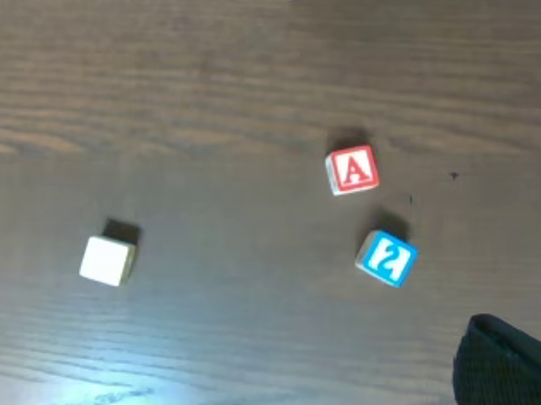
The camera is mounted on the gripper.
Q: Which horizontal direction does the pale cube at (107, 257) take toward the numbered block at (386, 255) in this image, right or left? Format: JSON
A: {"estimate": "right"}
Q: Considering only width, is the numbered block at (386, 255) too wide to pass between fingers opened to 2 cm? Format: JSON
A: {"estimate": true}
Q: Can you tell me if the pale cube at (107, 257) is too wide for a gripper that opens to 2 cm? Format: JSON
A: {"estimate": true}
